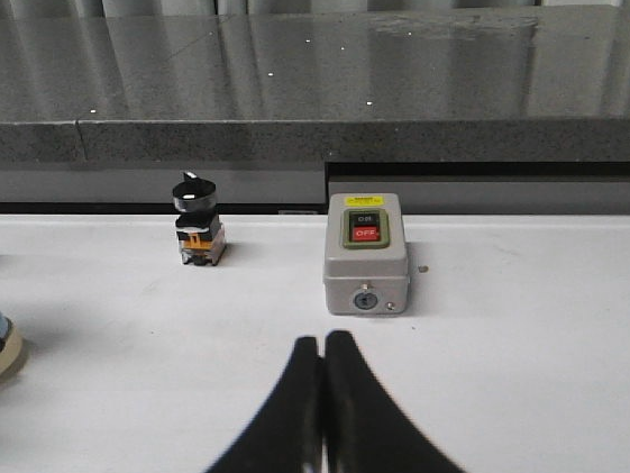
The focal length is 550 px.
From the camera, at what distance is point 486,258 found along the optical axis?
17.83 inches

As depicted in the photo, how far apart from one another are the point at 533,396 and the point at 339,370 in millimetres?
272

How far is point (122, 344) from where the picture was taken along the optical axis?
1.257ft

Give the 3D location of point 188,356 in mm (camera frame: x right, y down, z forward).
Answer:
(-84, 80, 370)

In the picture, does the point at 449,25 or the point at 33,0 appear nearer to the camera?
the point at 449,25

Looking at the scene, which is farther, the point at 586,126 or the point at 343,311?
the point at 586,126

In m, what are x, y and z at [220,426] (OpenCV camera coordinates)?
(-0.054, 0.108, 0.320)

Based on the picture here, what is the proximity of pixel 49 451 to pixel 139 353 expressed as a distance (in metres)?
0.08

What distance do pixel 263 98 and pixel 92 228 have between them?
0.671 ft

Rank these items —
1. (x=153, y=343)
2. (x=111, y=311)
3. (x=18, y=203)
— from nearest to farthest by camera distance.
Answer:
(x=153, y=343)
(x=111, y=311)
(x=18, y=203)

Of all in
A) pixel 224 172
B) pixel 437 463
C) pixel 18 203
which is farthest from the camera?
pixel 18 203

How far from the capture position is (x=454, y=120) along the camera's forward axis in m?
0.46

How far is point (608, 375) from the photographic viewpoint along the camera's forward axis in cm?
33.8

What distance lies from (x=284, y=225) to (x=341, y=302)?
5.72 inches

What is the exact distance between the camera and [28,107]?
1.776 ft

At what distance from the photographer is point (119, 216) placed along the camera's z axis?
1.780 ft

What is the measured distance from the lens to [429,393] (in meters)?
0.33

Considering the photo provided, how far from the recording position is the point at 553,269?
0.44 m

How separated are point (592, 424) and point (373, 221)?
0.19 metres

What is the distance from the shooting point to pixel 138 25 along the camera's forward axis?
3.048 feet

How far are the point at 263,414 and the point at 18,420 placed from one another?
1.009 feet

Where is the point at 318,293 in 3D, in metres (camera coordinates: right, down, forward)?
(0.003, 0.044, 0.424)

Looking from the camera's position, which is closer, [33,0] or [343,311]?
[343,311]
